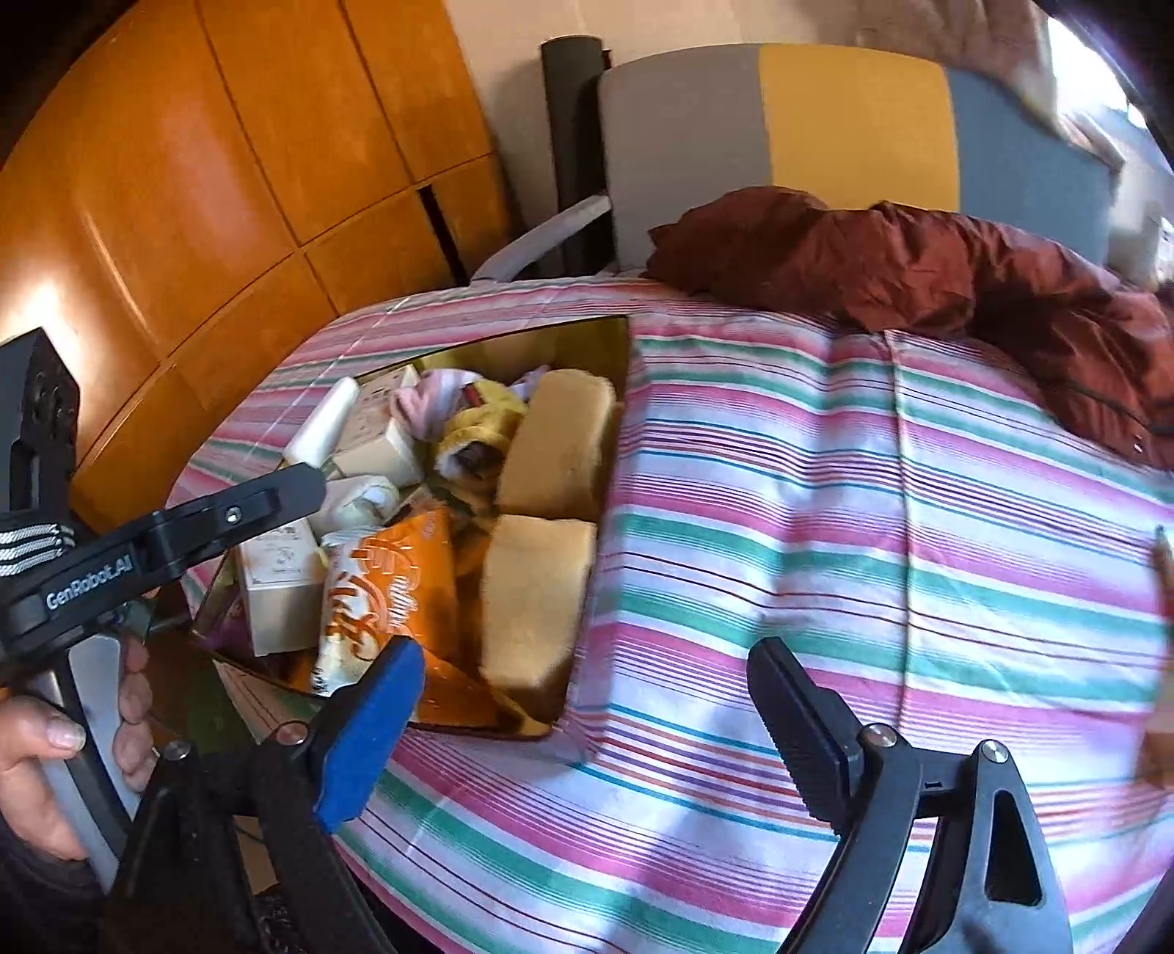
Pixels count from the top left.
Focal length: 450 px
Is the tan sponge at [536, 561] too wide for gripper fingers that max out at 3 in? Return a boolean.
False
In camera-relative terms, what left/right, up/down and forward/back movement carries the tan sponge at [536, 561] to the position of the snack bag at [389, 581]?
Left 2.5 in, down 0.4 in, forward 0.6 in
